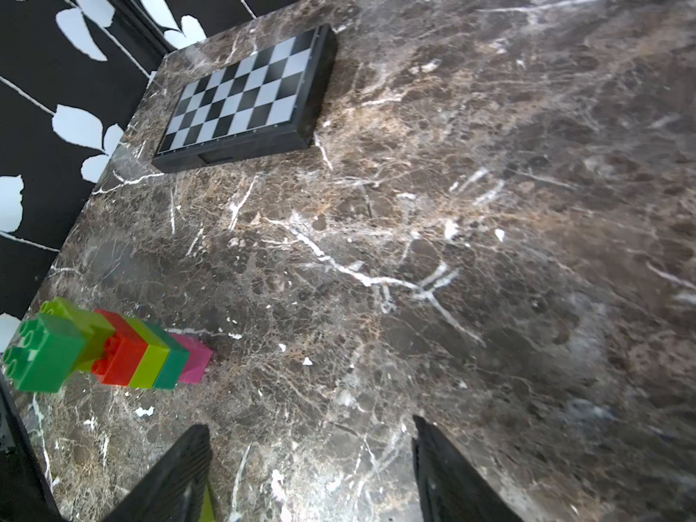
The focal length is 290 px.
**Question:** How far would the fingers have to move in a straight line to touch the red block near 111,350, in mm?
**Answer:** 180

**Question:** how far up or down should you move the gripper, in its own frame, to line up on the chequered board near 243,95, in mm?
**Answer:** up by 105

**Question:** Does the TCP fall short of the chequered board near 243,95 after 900mm along its heading? (Y/N)
**Answer:** N.

**Question:** How far do the fingertips need to slide left or right to match up with the chequered board near 243,95, in mm?
**Answer:** left by 88

